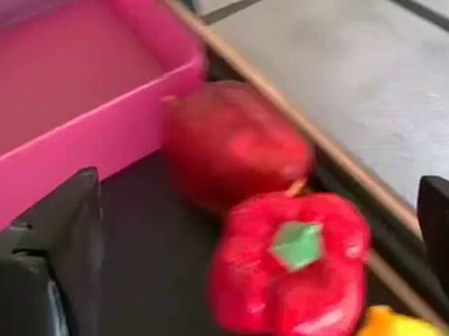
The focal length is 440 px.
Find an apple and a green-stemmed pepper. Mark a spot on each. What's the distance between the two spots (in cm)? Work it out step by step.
Apple: at (237, 145), depth ≈ 24.4 cm
Green-stemmed pepper: at (289, 262), depth ≈ 18.8 cm
Difference in the image plane ≈ 5.3 cm
Depth difference = 24.4 − 18.8 = 5.6 cm
Distance = √(difference in the image plane² + depth difference²) = √(5.3² + 5.6²) = 7.7 cm
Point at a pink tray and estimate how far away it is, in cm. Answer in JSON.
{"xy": [19, 87], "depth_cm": 38.1}
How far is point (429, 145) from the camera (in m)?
1.309
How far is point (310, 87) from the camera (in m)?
1.523
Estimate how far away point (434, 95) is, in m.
1.437
